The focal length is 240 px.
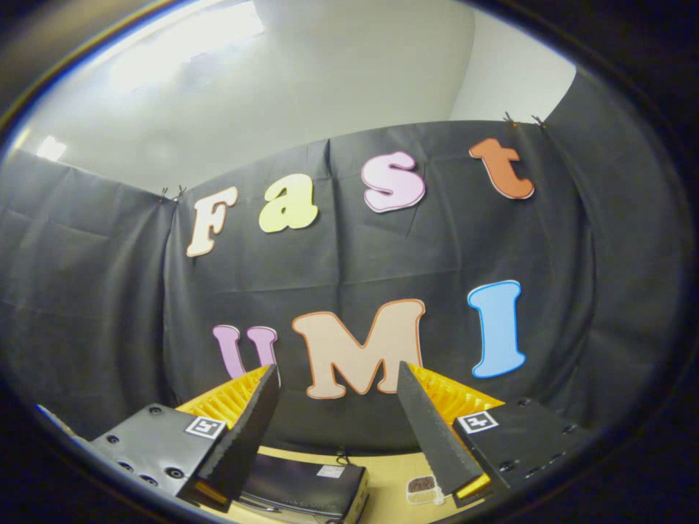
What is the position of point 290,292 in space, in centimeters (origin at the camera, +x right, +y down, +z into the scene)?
(-17.5, 10.2, 68.4)

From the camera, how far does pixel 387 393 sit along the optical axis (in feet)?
1.838

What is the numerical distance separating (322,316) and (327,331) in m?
0.050

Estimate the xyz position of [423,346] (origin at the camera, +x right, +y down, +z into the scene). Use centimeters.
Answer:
(19.3, 24.8, 55.9)

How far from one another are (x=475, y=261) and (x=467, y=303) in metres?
0.126

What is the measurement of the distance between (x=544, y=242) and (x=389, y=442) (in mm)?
825

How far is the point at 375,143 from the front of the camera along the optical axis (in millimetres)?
778

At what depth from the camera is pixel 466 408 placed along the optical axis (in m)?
0.079

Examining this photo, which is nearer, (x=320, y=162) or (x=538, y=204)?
(x=538, y=204)

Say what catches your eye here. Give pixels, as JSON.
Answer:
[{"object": "pale wooden counter", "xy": [389, 473]}, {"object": "booth", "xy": [87, 291]}]

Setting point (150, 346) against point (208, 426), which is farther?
point (150, 346)

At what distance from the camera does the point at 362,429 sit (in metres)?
0.549

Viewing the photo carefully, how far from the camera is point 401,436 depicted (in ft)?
1.687

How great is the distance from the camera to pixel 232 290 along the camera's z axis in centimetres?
74.5

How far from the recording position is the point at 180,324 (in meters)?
0.776

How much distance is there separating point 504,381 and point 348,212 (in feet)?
2.423

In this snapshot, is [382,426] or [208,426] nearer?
[208,426]

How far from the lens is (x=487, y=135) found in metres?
0.635
